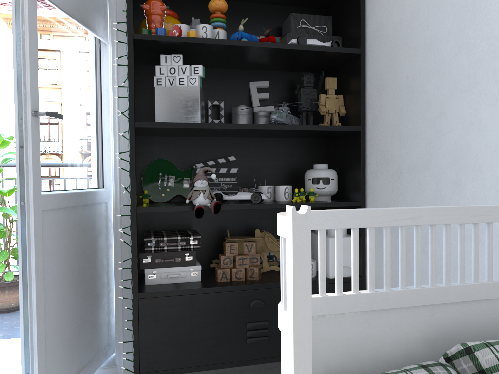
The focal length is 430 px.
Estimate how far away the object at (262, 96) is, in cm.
193.6
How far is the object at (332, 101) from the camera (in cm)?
183.5
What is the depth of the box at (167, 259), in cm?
173.2
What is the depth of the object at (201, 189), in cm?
157.2
